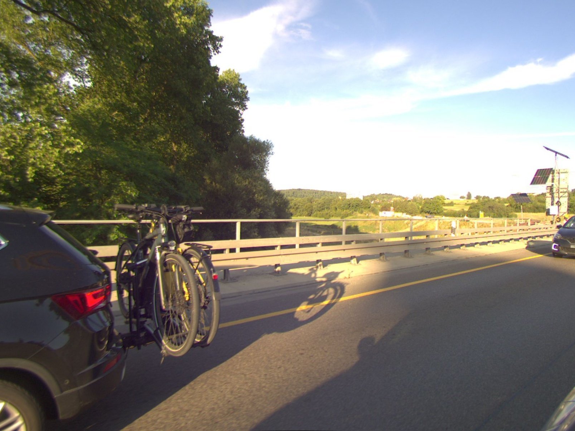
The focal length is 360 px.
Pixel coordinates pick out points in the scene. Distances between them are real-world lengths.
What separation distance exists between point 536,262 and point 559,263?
30.2 inches

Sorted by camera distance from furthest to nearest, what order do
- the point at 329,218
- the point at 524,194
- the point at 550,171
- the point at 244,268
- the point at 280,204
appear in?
1. the point at 280,204
2. the point at 524,194
3. the point at 550,171
4. the point at 329,218
5. the point at 244,268

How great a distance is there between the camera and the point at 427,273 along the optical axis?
893cm

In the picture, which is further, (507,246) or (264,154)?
(264,154)

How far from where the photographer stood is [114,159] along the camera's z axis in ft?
68.3

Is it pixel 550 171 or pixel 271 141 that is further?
pixel 271 141

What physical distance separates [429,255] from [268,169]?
110ft

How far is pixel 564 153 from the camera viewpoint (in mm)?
25251

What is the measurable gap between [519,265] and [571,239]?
10.2 feet

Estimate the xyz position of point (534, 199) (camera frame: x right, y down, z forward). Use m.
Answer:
(19.51, -1.23, 27.60)

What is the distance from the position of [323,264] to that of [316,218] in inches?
78.0

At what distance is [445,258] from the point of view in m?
11.5

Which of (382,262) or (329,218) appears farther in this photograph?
(329,218)

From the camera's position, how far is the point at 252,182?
38.8 meters

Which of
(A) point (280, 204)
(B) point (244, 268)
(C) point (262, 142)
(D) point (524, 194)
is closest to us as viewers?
(B) point (244, 268)

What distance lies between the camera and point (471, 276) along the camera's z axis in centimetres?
849

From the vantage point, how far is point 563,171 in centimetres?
2573

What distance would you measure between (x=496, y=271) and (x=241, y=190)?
1170 inches

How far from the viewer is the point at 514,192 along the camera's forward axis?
1144 inches

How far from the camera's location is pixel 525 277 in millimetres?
8353

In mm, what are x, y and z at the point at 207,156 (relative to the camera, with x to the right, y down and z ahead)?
(-10757, -7608, 48315)

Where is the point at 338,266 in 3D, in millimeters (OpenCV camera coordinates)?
(1338, 1283, 9314)

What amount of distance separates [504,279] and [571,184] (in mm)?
23689
